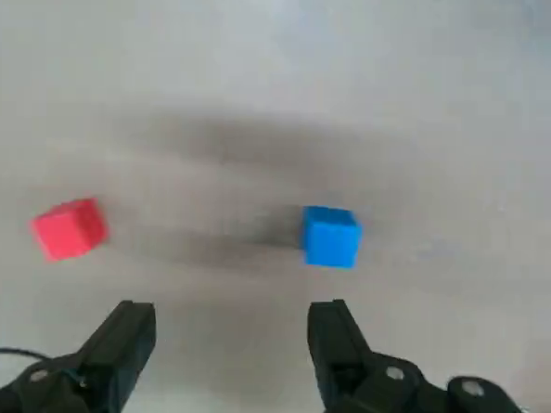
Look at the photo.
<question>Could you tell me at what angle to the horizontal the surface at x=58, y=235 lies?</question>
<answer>1°.</answer>
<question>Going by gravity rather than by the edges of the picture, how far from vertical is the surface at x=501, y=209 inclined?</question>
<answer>90°.</answer>
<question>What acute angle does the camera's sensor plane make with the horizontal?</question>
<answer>20°.</answer>
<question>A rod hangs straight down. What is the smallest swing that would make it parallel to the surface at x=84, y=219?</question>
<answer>1°.</answer>
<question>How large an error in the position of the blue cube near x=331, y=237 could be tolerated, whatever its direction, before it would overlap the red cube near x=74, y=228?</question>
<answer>15.5 cm.</answer>
